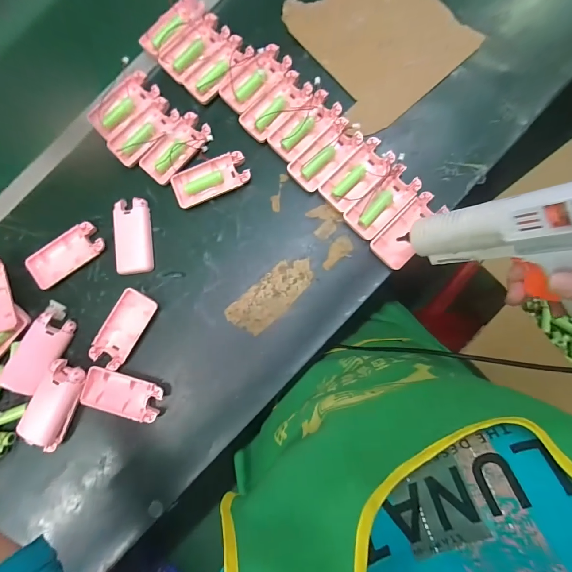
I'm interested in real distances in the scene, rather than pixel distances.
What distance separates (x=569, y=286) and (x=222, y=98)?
0.42m

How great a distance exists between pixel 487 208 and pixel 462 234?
28 millimetres

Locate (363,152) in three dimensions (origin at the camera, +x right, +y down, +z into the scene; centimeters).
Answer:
(9.6, -16.7, 40.8)

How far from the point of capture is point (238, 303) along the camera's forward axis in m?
0.41

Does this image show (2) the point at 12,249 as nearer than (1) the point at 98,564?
No

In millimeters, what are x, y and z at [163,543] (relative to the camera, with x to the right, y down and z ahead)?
(-155, 325, 418)

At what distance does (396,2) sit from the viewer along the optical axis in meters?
0.42

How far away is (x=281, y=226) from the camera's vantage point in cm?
41.1

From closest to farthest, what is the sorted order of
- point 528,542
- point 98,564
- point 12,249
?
point 528,542 < point 98,564 < point 12,249

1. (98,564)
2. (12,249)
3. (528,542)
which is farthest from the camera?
(12,249)

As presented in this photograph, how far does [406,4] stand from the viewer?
422mm

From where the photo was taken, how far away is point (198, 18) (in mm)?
426

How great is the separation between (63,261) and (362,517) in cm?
42.5

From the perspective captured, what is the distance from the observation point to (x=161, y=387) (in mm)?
397

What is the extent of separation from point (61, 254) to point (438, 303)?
93.0cm

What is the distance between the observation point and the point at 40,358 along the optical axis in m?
0.39

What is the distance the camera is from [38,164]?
430 millimetres

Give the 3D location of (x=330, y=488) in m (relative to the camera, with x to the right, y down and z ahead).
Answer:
(0.030, 0.136, 0.223)

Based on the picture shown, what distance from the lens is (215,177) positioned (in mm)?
410

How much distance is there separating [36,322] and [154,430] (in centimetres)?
19.1

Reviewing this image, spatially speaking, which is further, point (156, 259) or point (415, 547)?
point (156, 259)

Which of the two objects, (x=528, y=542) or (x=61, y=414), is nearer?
(x=528, y=542)

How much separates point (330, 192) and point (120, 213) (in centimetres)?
26.4
